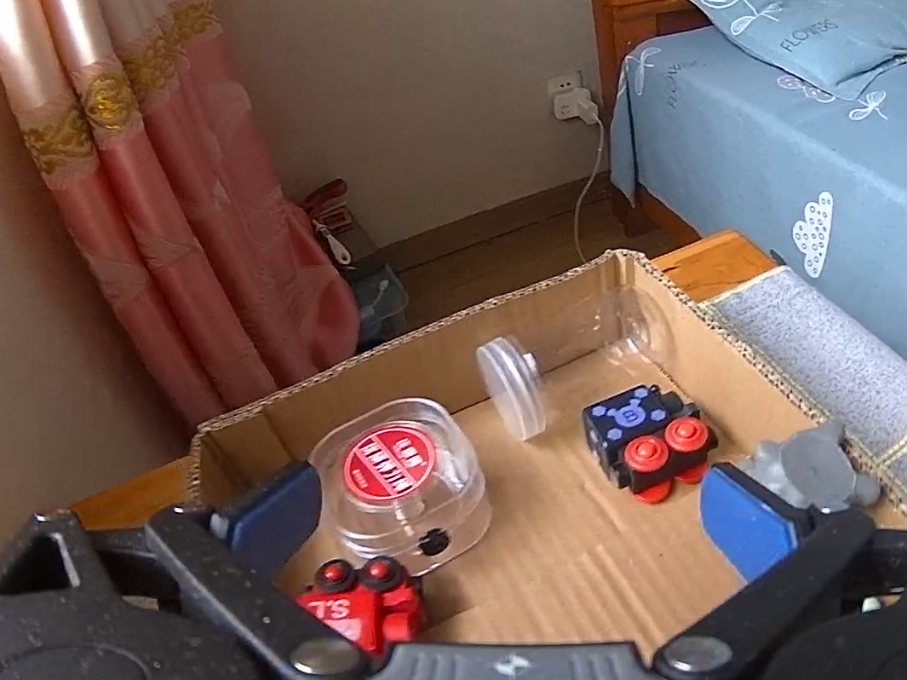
which way does the red toy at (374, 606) need to move to get to the cardboard box at (572, 560)? left or right?
A) right
B) left
Answer: A
Taking the container at (402, 479) as the fixed target, in which direction, right or left, must the cardboard box at (572, 560) travel within the frame?
A) left
B) right
Answer: A
On screen, must the red toy move down or up to reach the container at (402, 479)?
A) down
B) up
Answer: B
